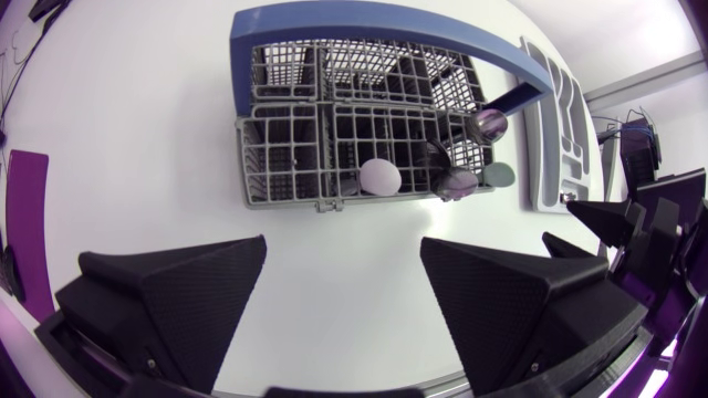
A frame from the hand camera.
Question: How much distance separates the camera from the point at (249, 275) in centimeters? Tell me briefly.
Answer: Maybe 9.0 cm.

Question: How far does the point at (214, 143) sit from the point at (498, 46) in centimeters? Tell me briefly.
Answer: My estimate is 28.9 cm.

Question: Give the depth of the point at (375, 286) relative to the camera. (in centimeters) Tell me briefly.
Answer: 29.1 cm from the camera.

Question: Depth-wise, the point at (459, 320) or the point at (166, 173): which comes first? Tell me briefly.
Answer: The point at (459, 320).

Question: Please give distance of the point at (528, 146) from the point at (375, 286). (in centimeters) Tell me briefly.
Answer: 37.7 cm or so.

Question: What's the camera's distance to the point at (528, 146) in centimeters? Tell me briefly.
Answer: Roughly 37.8 cm from the viewpoint.

